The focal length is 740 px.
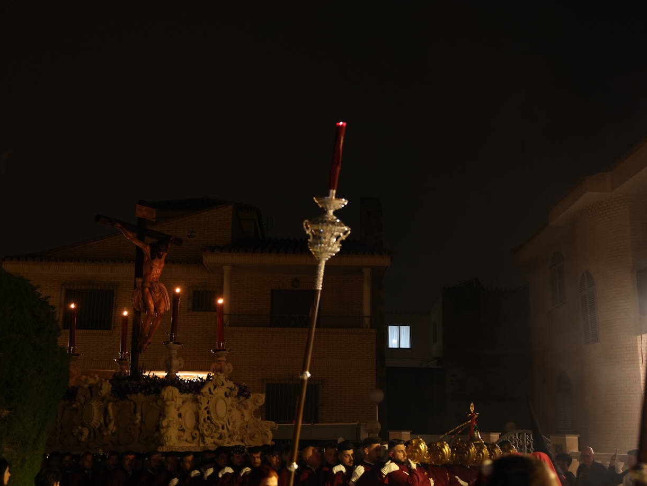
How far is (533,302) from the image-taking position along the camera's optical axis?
2500cm

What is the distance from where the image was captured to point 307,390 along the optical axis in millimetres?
20204

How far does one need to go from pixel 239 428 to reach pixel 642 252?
11116 mm

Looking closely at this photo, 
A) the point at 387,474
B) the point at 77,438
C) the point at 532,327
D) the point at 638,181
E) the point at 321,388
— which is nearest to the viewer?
the point at 387,474

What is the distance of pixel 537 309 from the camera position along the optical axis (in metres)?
24.6

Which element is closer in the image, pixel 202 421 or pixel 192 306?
pixel 202 421

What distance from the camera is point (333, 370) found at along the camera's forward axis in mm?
20546

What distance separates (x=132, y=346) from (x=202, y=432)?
2.20 meters

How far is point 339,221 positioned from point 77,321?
19417 mm

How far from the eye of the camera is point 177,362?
10.5 meters

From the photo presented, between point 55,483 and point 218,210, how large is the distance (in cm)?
1667

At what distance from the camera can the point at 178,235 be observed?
22.2 meters

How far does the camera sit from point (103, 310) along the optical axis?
21782mm

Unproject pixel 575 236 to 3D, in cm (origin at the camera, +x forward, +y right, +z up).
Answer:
(1994, 680, 16)

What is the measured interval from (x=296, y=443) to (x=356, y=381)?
55.8ft

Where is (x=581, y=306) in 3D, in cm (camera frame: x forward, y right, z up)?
(1981, 691, -171)

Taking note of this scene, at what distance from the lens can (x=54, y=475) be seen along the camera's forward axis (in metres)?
6.25

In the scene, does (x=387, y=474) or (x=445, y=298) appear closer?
(x=387, y=474)

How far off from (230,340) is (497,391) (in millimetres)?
12360

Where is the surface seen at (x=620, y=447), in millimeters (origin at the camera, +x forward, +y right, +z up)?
(17139, 6906, -4746)

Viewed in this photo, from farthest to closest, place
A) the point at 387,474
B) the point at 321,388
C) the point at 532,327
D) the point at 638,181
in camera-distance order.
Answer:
the point at 532,327, the point at 321,388, the point at 638,181, the point at 387,474

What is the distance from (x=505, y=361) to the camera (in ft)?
94.2
